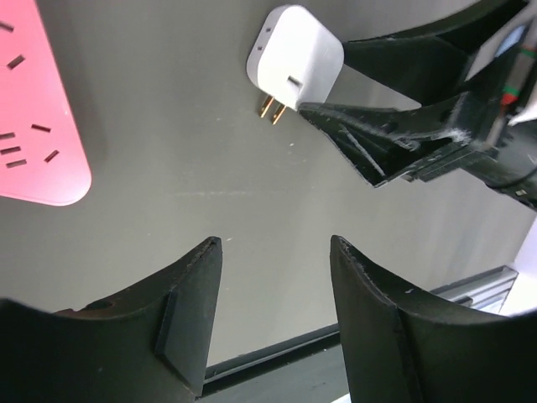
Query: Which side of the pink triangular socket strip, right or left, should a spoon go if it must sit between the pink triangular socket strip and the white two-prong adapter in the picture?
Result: right
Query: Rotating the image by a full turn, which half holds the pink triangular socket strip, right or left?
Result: left
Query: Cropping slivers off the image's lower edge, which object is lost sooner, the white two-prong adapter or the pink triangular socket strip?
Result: the pink triangular socket strip
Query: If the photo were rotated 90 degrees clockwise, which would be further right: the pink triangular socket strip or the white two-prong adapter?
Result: the white two-prong adapter
